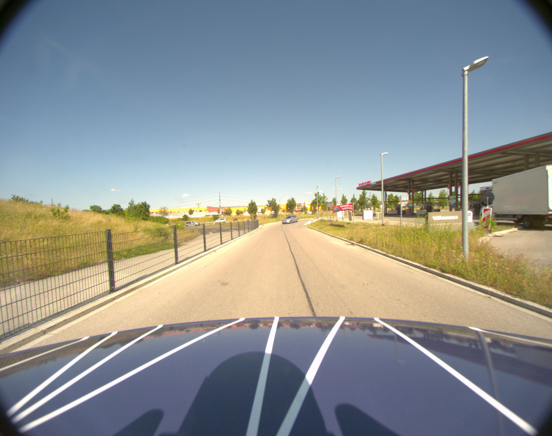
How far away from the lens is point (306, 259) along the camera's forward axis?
24.9ft

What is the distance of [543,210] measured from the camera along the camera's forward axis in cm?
940

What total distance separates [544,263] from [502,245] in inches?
114

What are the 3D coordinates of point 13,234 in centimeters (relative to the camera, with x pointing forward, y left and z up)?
(1015, 1380, -76)

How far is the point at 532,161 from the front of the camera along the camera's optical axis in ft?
64.1

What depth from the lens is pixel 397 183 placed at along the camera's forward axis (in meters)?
35.5

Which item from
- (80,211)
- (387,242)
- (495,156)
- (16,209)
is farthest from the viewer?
(80,211)

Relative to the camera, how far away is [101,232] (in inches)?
595

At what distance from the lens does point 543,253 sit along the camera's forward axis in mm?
6581

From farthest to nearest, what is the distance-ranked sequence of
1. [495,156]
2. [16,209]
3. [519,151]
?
[495,156], [519,151], [16,209]

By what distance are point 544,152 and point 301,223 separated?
2680 centimetres

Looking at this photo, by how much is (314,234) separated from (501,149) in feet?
57.6

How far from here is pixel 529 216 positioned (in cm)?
1022

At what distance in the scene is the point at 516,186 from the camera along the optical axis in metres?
11.1

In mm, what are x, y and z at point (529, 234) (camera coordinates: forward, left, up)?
(9784, -12759, -707)

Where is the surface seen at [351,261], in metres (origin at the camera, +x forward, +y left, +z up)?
(7.11, -2.75, -1.50)

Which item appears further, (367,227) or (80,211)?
(80,211)

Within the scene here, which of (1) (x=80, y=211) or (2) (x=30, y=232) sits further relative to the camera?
(1) (x=80, y=211)

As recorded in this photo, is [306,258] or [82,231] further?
[82,231]

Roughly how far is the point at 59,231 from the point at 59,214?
4105 millimetres

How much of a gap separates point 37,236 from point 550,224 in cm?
2693

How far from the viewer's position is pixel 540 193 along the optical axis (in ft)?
31.2

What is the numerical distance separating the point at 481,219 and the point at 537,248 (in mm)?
2669
